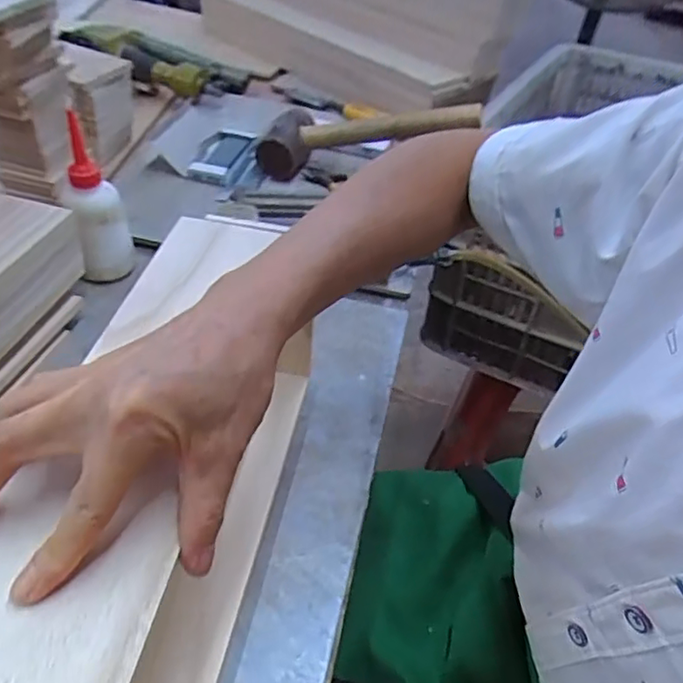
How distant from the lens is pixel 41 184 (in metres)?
0.693

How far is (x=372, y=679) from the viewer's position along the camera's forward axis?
0.457m

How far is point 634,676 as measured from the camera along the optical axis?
0.275m

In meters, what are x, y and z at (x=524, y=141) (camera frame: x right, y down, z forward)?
(0.109, -0.119, 0.352)

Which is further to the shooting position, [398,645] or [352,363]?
[352,363]

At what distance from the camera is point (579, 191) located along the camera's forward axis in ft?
1.042

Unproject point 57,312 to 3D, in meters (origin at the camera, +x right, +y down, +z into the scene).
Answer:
(-0.262, -0.027, 0.546)

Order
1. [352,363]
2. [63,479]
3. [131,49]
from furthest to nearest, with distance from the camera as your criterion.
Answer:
[131,49], [352,363], [63,479]

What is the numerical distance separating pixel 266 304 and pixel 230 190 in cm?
54.2

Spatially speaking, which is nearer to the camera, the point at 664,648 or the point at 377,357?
the point at 664,648

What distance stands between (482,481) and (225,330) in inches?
14.55

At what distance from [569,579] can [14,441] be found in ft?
0.917

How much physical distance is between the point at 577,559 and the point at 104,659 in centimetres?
22.5

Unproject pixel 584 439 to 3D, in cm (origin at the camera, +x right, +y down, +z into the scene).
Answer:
(12.3, 5.0, 30.0)

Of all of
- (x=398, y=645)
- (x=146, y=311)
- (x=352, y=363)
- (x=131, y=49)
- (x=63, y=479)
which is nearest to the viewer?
(x=63, y=479)

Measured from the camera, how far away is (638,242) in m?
0.283

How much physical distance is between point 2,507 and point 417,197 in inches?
10.47

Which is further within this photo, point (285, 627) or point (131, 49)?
point (131, 49)

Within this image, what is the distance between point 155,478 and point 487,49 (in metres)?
0.845

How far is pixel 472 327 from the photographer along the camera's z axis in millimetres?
814

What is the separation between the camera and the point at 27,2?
581 mm

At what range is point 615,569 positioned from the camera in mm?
267

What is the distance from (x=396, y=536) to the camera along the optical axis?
20.28 inches
